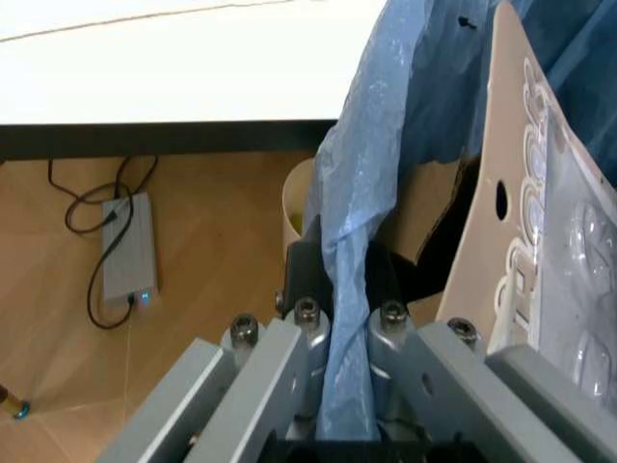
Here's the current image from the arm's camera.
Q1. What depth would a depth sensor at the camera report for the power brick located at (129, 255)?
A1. I'd say 89.4cm.

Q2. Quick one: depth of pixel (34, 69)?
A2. Looks like 19.1cm.

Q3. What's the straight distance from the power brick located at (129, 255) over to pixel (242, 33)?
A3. 82.4cm

